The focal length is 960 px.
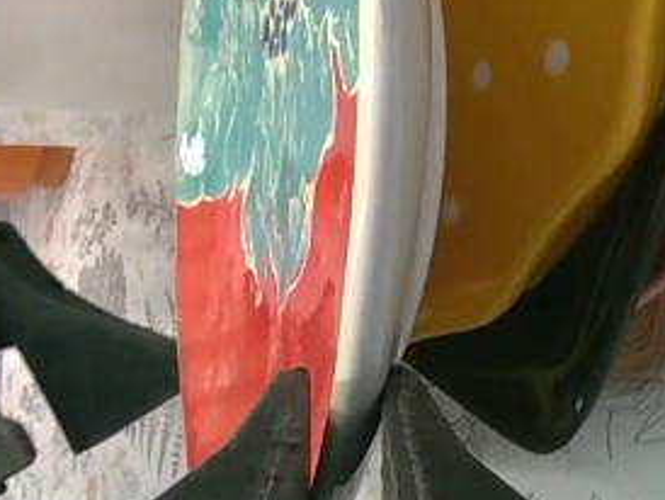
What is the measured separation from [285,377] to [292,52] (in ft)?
0.34

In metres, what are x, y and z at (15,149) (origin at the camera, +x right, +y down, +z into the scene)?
(-0.217, -0.069, 0.661)

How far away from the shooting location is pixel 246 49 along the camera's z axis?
9.97 inches

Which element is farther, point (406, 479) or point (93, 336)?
point (93, 336)

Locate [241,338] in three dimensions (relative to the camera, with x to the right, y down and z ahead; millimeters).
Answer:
(-22, 22, 234)

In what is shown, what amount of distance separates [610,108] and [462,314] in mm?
55

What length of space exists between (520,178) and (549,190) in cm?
1.2

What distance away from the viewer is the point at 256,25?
246mm

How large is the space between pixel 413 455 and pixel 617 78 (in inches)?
4.28

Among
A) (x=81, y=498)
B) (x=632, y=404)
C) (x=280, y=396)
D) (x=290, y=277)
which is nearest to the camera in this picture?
(x=280, y=396)

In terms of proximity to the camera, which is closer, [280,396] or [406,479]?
[406,479]

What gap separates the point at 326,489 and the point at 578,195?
0.291 ft

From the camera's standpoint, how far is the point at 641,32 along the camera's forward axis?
0.18 meters

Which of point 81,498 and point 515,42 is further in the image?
point 81,498

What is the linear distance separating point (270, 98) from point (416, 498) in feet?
0.51

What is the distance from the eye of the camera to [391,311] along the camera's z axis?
125mm

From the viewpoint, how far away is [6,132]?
0.44 meters

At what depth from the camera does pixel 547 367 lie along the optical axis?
0.680ft

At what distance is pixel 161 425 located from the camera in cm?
50.5

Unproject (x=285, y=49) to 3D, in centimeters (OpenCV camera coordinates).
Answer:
(-1.1, -4.7, 22.4)

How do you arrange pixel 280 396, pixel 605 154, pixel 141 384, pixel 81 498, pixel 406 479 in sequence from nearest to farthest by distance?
pixel 406 479 < pixel 280 396 < pixel 605 154 < pixel 141 384 < pixel 81 498

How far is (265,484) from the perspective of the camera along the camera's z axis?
9.6cm

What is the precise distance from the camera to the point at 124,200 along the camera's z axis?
1.896 feet
